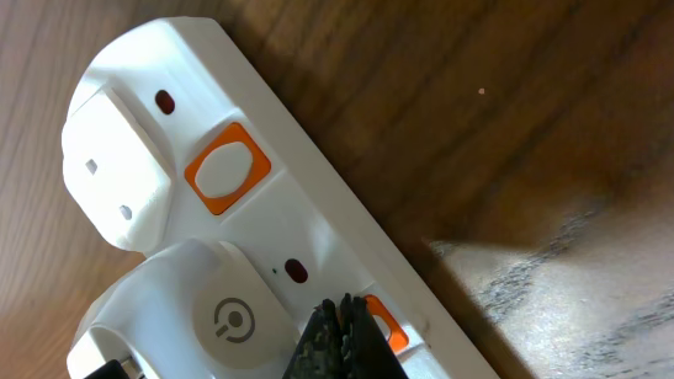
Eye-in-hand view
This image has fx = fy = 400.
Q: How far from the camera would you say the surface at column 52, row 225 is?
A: 21.8 cm.
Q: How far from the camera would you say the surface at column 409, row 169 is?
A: 10.3 cm.
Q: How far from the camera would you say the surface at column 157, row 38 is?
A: 10.2 cm.
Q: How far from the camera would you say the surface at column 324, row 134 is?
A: 11.2 cm.
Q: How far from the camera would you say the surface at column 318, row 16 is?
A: 10.1 cm.
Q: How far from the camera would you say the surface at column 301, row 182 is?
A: 9.9 cm.
